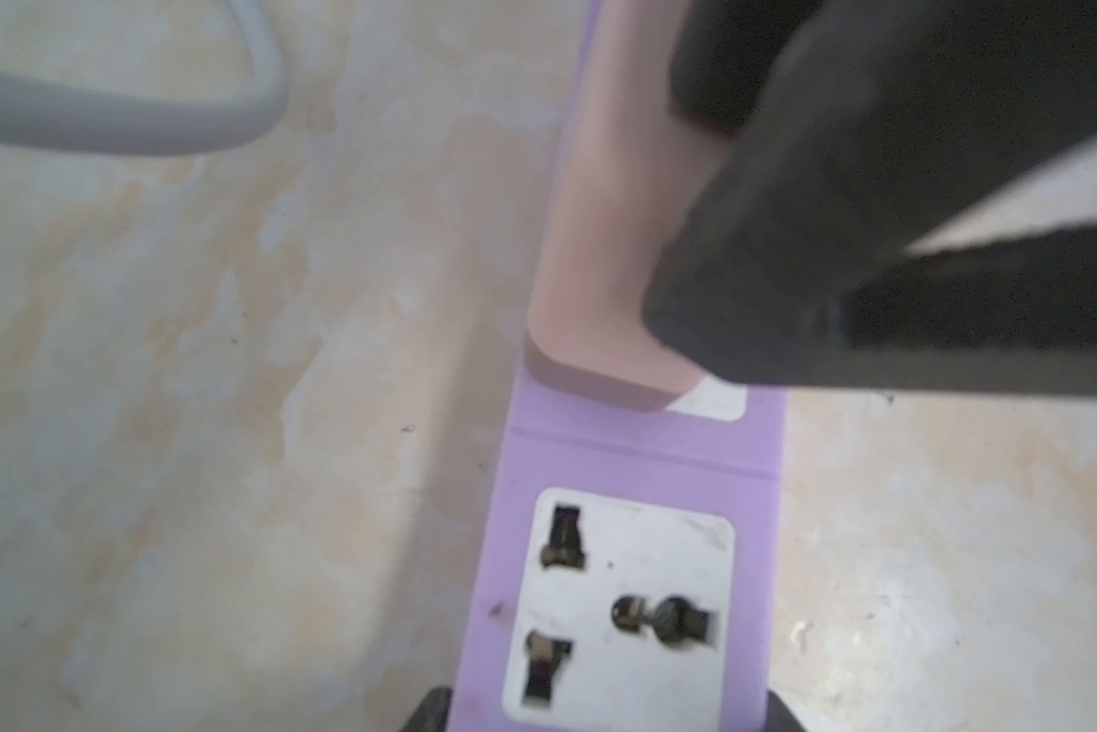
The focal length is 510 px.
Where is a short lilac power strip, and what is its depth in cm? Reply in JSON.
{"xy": [606, 729], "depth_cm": 6.8}
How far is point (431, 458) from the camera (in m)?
0.108
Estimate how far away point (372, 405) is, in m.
0.109
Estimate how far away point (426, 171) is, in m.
0.123
